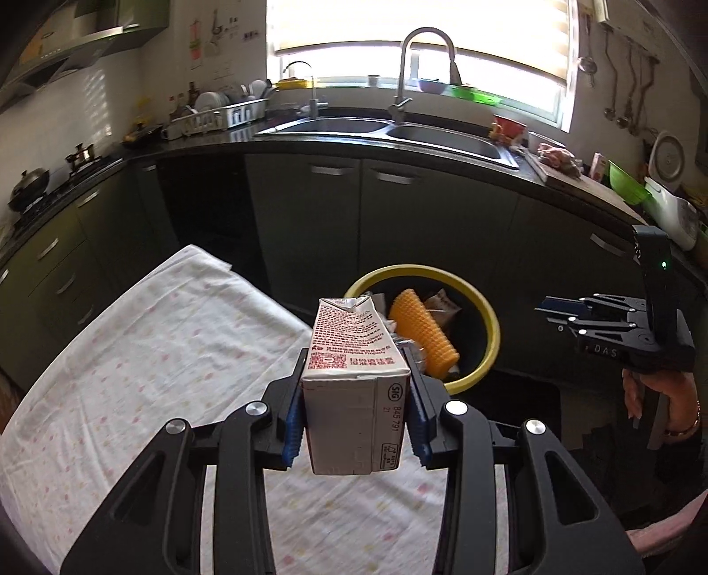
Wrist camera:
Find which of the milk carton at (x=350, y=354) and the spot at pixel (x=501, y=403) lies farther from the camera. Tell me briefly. The spot at pixel (x=501, y=403), it's more distant.
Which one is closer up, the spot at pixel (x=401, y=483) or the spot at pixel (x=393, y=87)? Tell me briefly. The spot at pixel (x=401, y=483), I think.
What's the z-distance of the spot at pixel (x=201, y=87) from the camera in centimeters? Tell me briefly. 107.3 centimetres or so.
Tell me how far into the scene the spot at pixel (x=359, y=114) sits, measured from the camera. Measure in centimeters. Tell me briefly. 100.3 centimetres or so.
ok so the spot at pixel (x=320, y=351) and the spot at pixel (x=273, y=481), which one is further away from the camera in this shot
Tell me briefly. Looks like the spot at pixel (x=273, y=481).
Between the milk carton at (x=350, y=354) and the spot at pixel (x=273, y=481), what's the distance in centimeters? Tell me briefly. My estimate is 16.4 centimetres.
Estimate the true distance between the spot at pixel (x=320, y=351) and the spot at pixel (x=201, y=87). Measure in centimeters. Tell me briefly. I get 178.8 centimetres.
